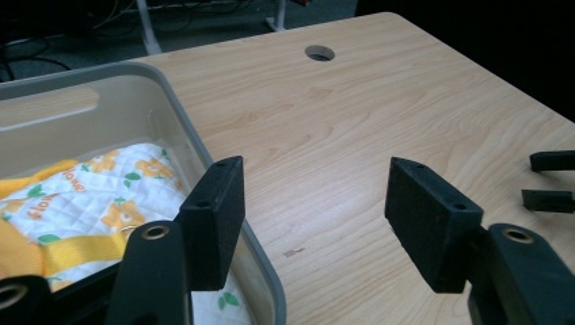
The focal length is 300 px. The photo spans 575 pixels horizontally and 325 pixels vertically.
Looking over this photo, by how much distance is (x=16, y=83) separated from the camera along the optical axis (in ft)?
0.73

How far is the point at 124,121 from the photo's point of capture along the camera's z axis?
11.38 inches

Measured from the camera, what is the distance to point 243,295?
0.21m

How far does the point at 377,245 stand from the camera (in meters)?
0.27

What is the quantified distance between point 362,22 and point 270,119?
0.34 m

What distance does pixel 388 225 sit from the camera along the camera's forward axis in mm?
285

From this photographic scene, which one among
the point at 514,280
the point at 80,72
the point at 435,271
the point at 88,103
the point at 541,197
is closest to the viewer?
the point at 514,280

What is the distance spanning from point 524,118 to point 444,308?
0.34m

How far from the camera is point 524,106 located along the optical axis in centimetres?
44.4

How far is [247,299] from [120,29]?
1.95 meters

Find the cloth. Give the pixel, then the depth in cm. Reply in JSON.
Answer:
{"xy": [102, 203], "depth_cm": 21.7}

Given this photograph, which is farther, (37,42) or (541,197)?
(37,42)

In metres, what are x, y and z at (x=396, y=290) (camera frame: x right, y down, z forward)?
(0.092, 0.108, 0.247)

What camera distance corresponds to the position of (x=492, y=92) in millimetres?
458

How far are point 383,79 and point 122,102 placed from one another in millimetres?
354

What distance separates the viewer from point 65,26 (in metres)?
1.52

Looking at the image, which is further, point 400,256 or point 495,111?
point 495,111

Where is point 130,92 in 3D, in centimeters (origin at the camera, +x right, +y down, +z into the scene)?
(-14.7, -6.6, 27.4)
